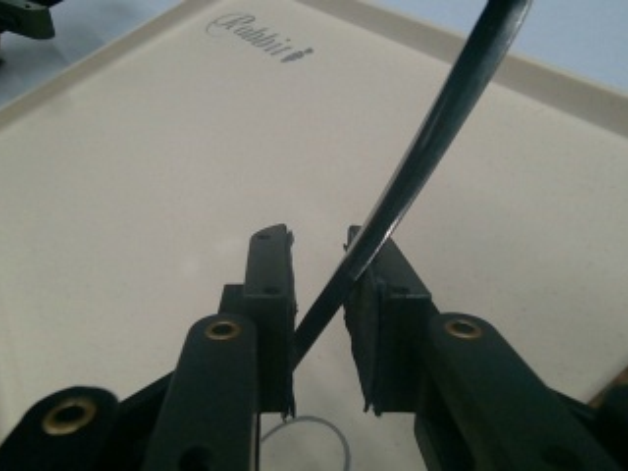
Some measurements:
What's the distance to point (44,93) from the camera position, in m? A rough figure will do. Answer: 0.29 metres
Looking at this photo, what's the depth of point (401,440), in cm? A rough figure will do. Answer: 13 centimetres
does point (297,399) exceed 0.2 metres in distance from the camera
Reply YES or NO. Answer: NO
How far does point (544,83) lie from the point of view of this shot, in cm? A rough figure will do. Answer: 19 centimetres
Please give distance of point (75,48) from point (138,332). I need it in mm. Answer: 303 millimetres
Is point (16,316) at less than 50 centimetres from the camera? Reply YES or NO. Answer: YES
